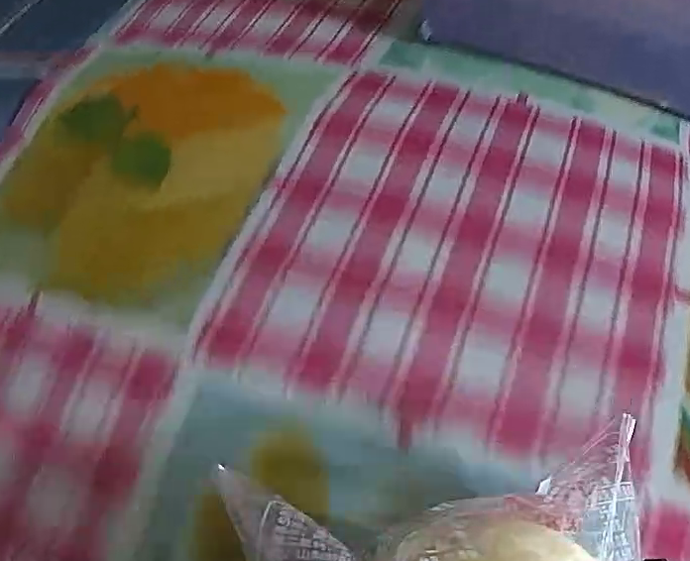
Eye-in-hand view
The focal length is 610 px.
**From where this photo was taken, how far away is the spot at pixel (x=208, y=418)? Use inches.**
5.9 inches.

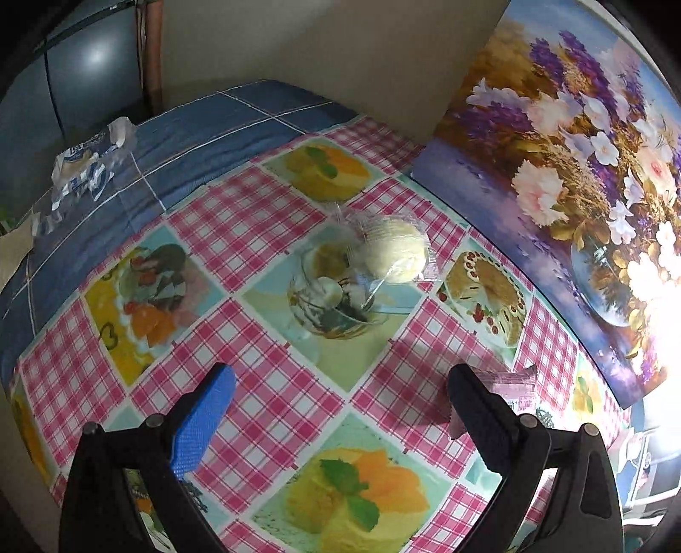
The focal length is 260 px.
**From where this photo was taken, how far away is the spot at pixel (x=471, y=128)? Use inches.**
9.4 inches.

